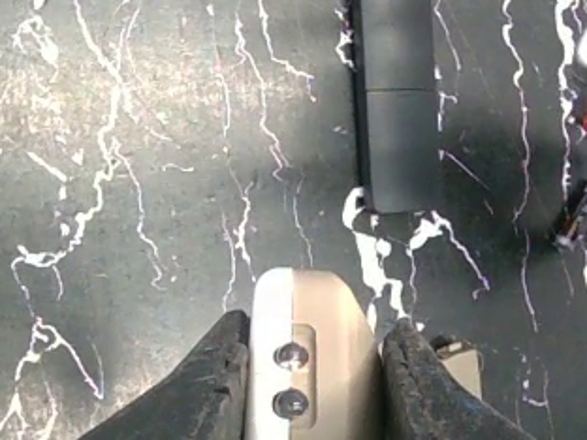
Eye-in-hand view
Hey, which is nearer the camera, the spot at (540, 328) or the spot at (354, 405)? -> the spot at (354, 405)
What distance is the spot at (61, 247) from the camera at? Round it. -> 33 cm
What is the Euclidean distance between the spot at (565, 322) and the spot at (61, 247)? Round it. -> 26 cm
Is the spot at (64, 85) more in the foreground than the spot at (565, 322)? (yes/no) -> yes
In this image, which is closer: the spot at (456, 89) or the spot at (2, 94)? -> the spot at (2, 94)
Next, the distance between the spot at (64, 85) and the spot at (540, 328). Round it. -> 26 cm
